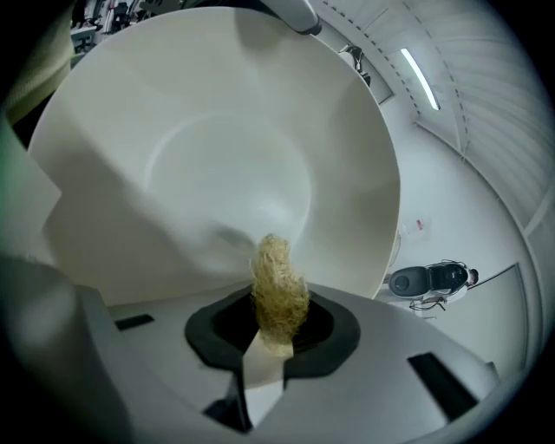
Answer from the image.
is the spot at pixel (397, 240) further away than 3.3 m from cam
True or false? false
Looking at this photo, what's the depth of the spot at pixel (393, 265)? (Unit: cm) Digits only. 168.3
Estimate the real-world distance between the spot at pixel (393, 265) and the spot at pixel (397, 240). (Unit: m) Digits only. 0.447
